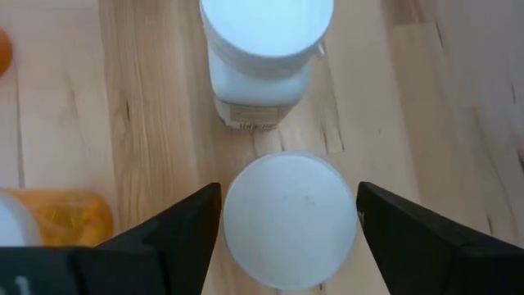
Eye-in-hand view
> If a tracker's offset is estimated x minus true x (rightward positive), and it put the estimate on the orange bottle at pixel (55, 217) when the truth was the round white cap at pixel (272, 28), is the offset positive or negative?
negative
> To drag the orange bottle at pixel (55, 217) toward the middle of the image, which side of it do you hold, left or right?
right
